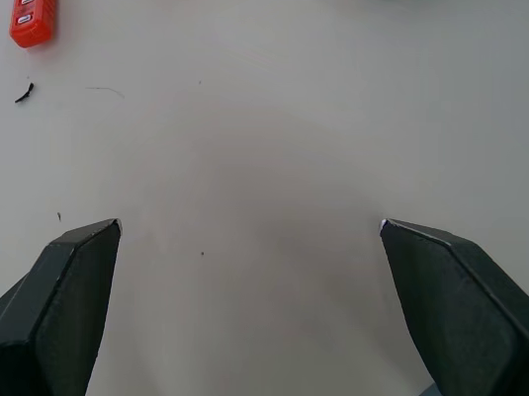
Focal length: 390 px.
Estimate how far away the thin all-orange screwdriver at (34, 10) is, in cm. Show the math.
True size ≈ 1.9 cm
Edge pixels: (13, 10), (56, 12)
Apparent size = √((56 - 13)² + (12 - 10)²) = 43 px
Depth = focal length · true size / apparent size = 390 · 1.9 / 43 = 17.2 cm
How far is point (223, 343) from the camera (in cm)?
10.6
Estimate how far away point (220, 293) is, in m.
0.111
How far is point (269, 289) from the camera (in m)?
0.108
